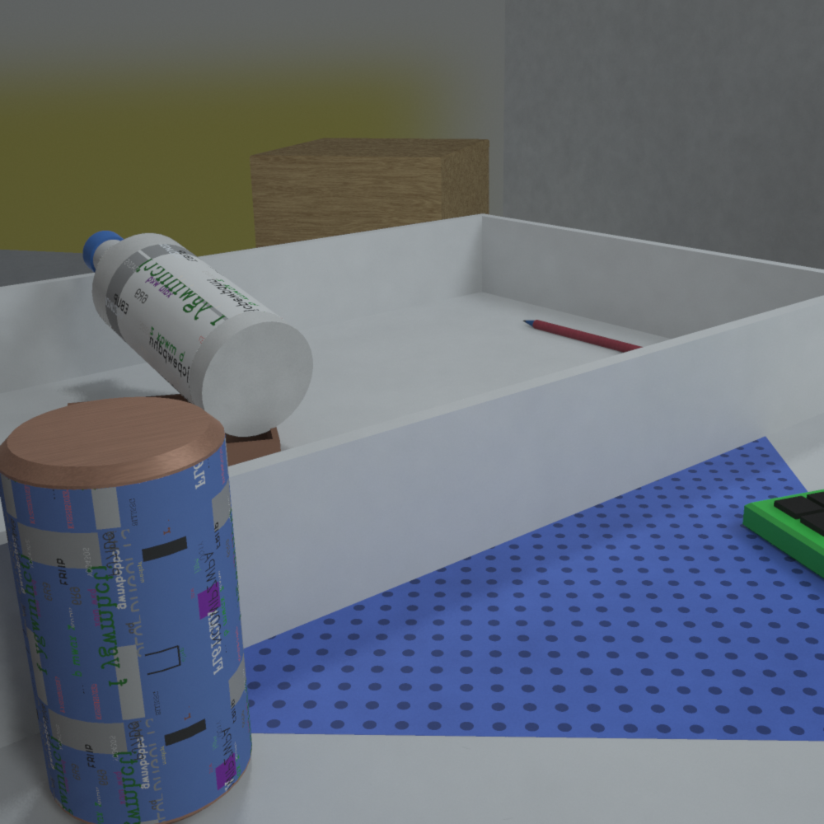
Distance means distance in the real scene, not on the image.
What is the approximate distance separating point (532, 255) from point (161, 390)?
1.200ft

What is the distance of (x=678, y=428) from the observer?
1.846ft

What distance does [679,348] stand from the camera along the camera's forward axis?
0.544m

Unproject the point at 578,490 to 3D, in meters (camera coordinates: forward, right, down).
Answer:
(0.522, 0.084, 0.040)

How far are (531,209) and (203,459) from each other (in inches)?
216.46

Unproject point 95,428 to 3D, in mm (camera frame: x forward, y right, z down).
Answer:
(305, -94, 5)

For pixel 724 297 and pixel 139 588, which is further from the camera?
pixel 724 297

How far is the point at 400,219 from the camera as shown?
102.04 inches

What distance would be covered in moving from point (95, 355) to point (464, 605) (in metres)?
0.423

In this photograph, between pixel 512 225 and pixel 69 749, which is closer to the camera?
pixel 69 749

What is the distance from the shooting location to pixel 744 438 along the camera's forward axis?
0.607 metres

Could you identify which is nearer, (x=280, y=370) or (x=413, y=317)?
(x=280, y=370)

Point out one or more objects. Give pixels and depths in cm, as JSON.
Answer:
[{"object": "pen", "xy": [582, 336], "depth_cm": 80.7}, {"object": "bottle", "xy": [199, 330], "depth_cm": 55.0}]

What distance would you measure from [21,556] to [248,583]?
0.417 ft

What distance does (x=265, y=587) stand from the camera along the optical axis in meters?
0.412

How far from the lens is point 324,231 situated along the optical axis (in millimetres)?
2665

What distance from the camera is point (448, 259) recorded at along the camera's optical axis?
944mm

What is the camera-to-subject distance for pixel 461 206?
2727 mm
